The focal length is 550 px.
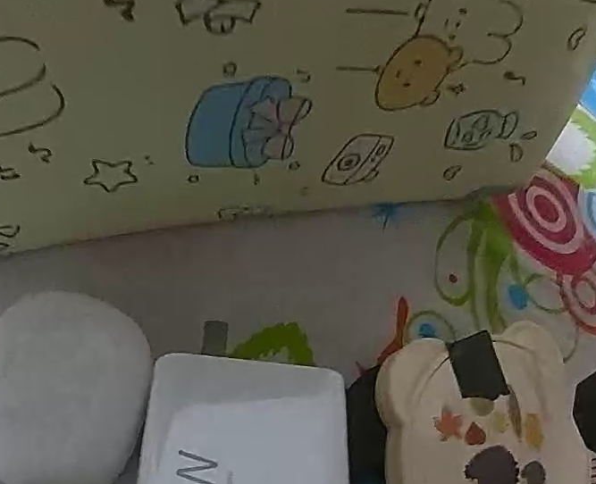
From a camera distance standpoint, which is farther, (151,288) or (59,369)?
(151,288)

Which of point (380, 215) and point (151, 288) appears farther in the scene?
point (380, 215)

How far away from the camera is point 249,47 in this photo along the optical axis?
0.351ft

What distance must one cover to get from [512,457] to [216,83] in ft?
0.399

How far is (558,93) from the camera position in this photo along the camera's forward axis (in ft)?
0.469

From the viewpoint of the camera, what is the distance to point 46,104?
103 mm

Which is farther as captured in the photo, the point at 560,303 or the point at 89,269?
the point at 560,303

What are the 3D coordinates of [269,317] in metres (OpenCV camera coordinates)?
(-0.008, 0.022, 0.157)

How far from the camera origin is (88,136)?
115 mm

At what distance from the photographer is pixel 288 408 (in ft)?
0.382

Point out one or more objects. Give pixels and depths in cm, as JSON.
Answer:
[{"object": "bear-shaped cream tin", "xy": [483, 451], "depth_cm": 13.5}, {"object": "white rounded case", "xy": [53, 393], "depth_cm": 11.8}]

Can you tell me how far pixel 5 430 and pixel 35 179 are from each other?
0.203 ft

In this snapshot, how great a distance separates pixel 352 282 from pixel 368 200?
0.026 m

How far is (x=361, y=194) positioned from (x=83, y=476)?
112mm

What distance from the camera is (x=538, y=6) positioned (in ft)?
0.372

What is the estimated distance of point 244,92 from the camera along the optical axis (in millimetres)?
118

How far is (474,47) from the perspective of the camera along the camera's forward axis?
0.398 feet

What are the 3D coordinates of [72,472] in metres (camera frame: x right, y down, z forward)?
(-0.051, 0.053, 0.110)
